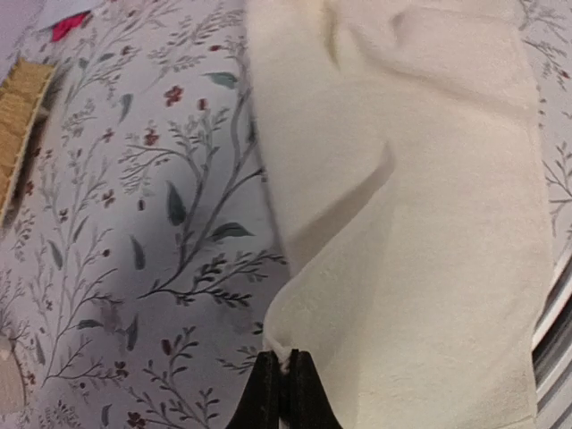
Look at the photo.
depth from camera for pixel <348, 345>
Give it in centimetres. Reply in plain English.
Pixel <348, 345> sits 15.1 centimetres from the camera.
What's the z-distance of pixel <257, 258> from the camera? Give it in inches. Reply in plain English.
Relative to the camera, pixel <257, 258> sits at a depth of 6.9 inches.
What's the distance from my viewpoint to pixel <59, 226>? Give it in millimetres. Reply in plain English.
In camera coordinates, pixel <59, 226> has a depth of 222 millimetres.
